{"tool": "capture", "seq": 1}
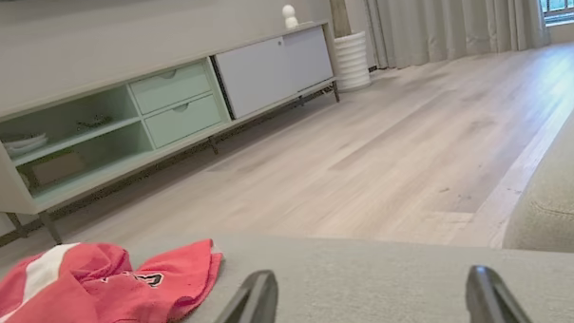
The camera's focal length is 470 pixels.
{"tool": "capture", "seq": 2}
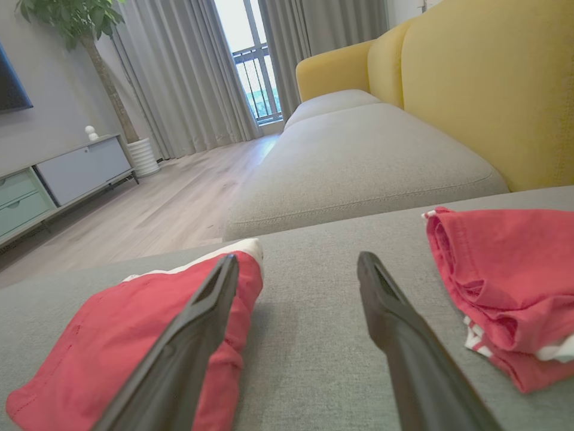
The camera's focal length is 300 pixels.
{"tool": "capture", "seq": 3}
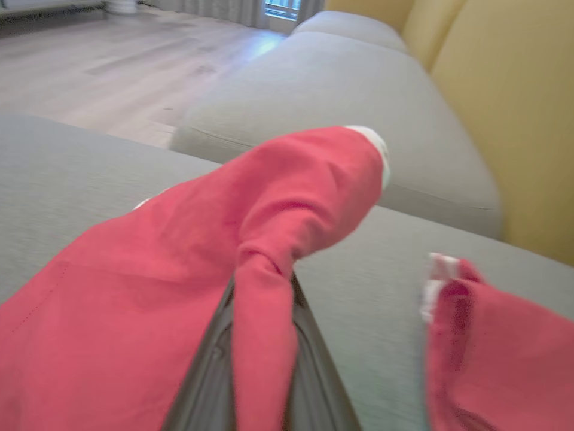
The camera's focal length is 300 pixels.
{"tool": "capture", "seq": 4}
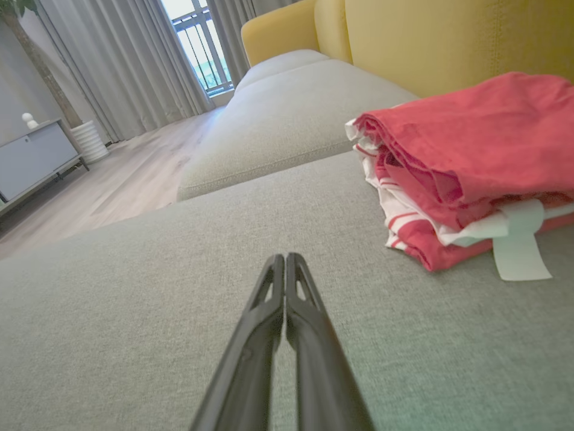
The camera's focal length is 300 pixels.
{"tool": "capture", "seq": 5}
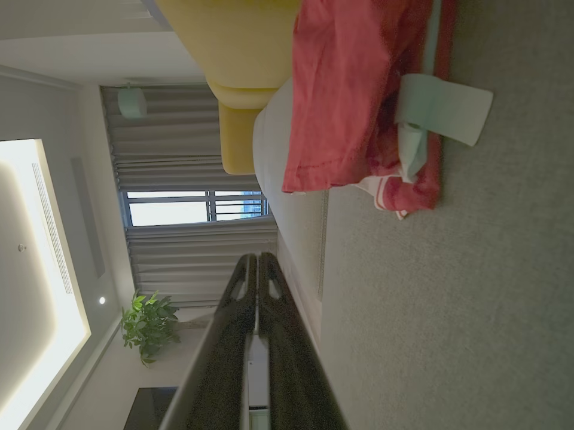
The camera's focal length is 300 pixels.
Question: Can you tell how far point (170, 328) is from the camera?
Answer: 3.41 m

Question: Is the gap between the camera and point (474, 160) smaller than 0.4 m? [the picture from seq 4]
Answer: Yes

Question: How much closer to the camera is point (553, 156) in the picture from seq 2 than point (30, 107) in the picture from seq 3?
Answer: 0.64 m

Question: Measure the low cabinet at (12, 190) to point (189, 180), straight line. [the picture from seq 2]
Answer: 1.16 m

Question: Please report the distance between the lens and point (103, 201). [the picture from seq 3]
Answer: 0.22 m

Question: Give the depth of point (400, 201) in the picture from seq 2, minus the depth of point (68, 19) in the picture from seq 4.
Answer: -2.61 m

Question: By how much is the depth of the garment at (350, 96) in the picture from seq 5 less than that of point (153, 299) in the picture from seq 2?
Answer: 0.06 m

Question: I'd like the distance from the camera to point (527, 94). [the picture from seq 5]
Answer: 0.13 m

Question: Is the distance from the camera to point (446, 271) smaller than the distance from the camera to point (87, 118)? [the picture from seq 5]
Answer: Yes

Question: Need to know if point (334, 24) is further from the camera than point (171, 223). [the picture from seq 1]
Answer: Yes

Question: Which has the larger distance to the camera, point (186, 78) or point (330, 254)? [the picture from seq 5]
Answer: Point (186, 78)

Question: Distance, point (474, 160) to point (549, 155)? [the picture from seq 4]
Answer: 0.04 m

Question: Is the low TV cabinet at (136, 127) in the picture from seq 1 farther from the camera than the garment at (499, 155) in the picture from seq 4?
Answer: Yes

